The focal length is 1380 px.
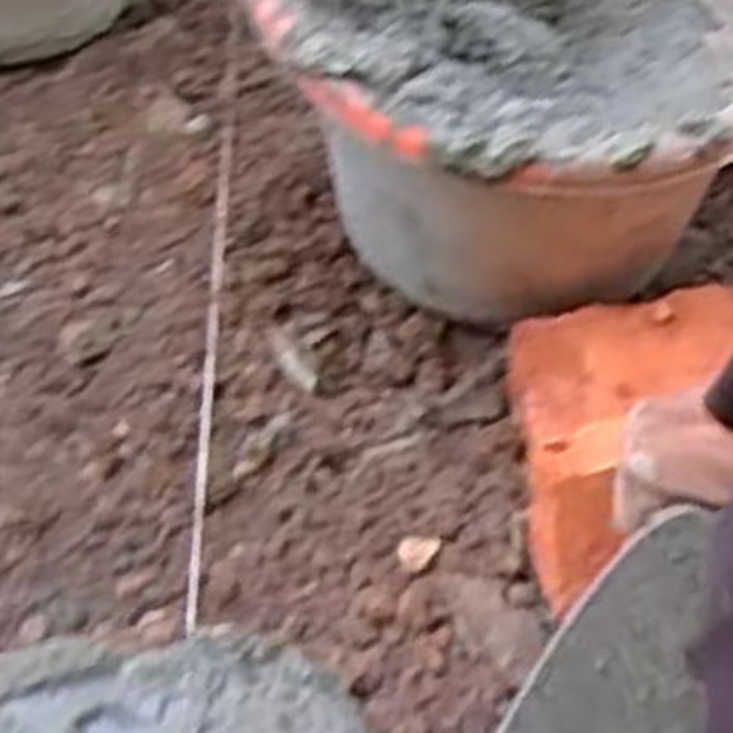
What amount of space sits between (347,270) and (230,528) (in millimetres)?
173

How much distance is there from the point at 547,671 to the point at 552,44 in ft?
1.424

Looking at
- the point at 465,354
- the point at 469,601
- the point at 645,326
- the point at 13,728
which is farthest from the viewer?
the point at 465,354

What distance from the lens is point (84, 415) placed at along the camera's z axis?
0.693 m

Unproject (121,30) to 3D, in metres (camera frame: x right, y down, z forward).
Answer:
(-0.164, -0.225, 0.903)

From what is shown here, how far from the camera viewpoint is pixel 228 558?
2.133 feet

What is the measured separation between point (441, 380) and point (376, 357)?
37 mm

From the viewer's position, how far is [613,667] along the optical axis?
399mm

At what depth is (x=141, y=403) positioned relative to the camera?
695mm

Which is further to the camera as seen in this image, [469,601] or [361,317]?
[361,317]

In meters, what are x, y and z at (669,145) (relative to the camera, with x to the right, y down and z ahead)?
(0.123, -0.091, 0.573)

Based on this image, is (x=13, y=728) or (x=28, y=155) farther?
(x=28, y=155)

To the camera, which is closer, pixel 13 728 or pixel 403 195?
pixel 13 728

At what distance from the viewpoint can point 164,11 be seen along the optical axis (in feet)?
3.017

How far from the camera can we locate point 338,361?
736 millimetres

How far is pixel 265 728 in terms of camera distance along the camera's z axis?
0.537 meters

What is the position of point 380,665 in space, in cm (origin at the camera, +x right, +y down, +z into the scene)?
(0.5, 12.5, 59.9)

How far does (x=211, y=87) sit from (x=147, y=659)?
17.56 inches

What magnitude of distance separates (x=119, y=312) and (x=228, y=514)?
5.58 inches

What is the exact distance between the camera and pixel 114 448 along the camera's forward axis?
2.229ft

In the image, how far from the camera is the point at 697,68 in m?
0.687

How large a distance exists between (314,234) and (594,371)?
185 millimetres

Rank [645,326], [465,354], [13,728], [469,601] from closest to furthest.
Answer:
[13,728] → [469,601] → [645,326] → [465,354]
